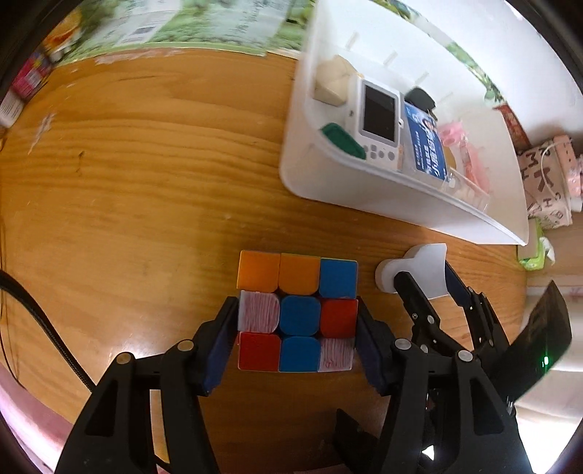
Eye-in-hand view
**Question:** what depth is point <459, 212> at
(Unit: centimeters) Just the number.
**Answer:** 13.3

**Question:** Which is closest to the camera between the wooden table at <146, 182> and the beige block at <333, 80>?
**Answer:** wooden table

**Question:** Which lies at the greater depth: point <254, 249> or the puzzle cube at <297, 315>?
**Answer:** point <254, 249>

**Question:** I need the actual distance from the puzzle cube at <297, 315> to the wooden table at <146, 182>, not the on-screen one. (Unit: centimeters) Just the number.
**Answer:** 13.8

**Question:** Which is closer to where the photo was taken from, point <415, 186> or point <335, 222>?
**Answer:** point <415, 186>

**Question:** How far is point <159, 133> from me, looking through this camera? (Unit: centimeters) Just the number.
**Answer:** 13.7

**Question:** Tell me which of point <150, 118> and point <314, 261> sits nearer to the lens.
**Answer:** point <314, 261>

